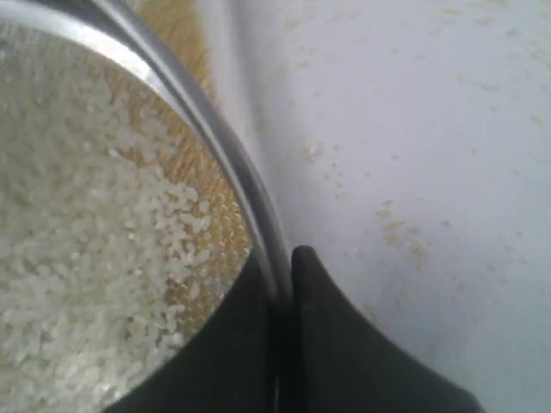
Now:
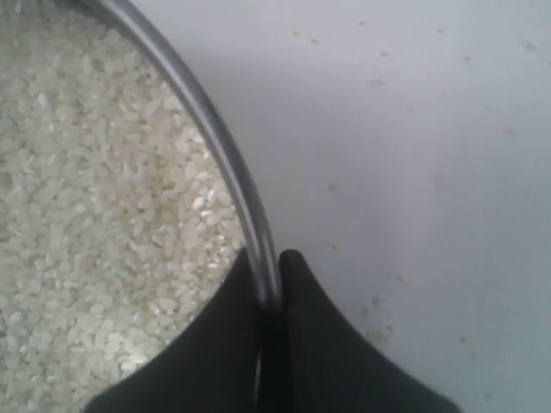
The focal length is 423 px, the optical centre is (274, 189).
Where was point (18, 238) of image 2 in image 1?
out of view
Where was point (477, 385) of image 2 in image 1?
out of view
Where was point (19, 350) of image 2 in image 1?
out of view
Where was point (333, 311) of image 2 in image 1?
on the gripper
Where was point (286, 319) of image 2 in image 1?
on the gripper
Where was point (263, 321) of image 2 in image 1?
on the gripper
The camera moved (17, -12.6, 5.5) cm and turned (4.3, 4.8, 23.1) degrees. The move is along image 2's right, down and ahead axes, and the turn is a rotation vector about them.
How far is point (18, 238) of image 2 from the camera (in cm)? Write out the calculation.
Same point in image 1: out of view, so can't triangulate
Depth ~ 13.5 cm
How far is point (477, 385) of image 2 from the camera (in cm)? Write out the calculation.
Same point in image 1: out of view, so can't triangulate
Depth ~ 14.2 cm
